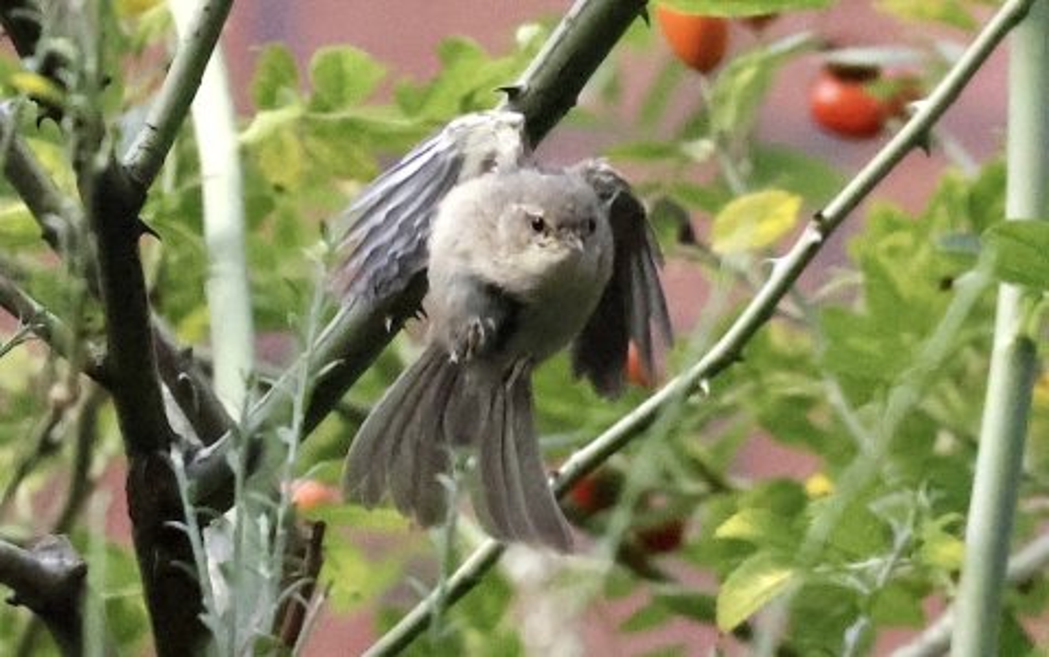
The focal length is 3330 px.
The red berry at (848, 101) vs the small gray bird, which is nearer the lens?
Answer:
small gray bird
Estimate the small gray bird's real width, not how big it looks in the image. Give it in mm. Leave out the unit.
Answer:
71
In the actual world, the green leaf at (750, 84) is how far from the red berry at (848, 101)? Give it in mm. Leave out the unit.
Answer:
106
